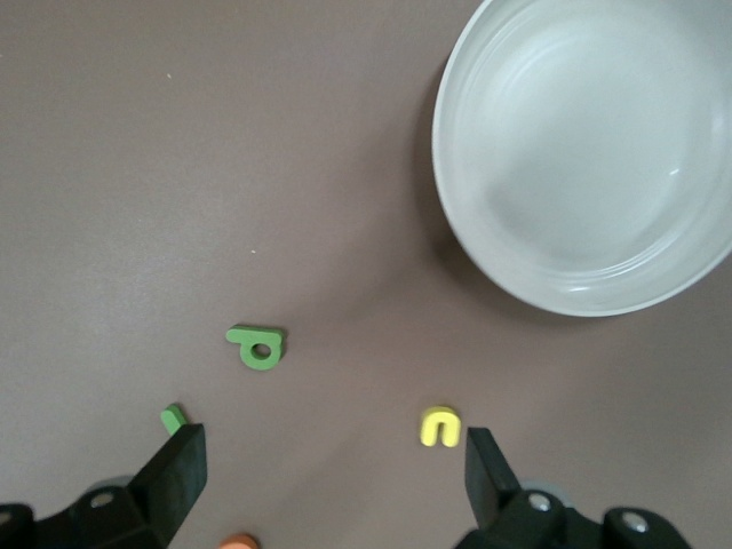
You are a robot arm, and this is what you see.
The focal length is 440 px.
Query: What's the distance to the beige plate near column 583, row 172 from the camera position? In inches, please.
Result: approx. 10.2 inches
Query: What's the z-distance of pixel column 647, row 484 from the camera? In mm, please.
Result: approx. 308 millimetres
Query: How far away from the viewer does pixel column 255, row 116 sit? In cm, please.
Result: approx. 24.6 centimetres
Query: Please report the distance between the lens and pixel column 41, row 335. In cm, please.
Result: approx. 26.0 centimetres
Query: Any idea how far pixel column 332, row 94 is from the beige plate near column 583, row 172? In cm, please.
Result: approx. 15.3 centimetres
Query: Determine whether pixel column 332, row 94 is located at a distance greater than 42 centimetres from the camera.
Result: no
